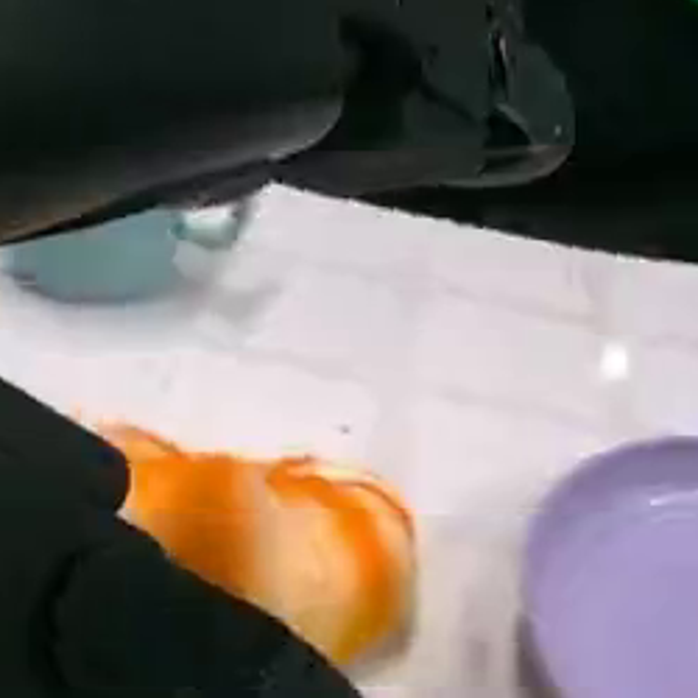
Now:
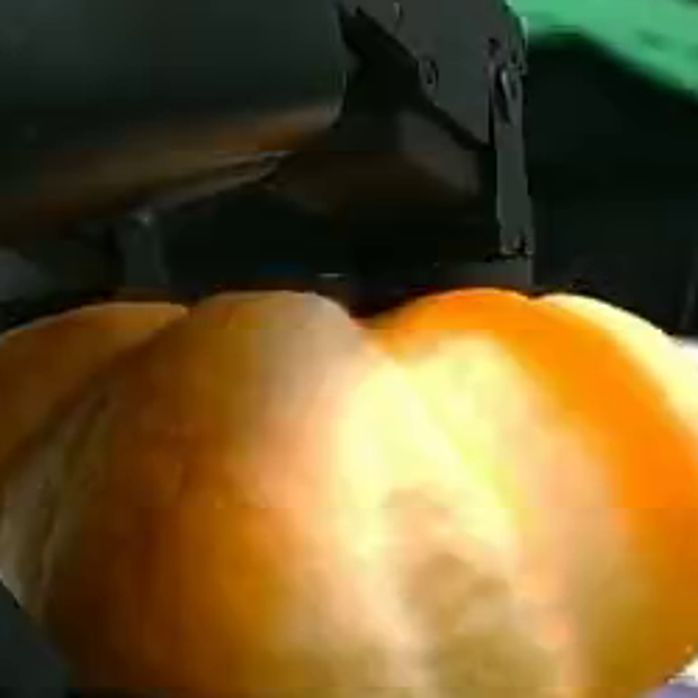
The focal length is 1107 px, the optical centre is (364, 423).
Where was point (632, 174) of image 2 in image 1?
out of view
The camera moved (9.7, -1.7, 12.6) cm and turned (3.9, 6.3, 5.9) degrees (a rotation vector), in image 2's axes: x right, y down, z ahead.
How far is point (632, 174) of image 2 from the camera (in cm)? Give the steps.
Same point in image 1: out of view, so can't triangulate
Depth ≈ 70.4 cm
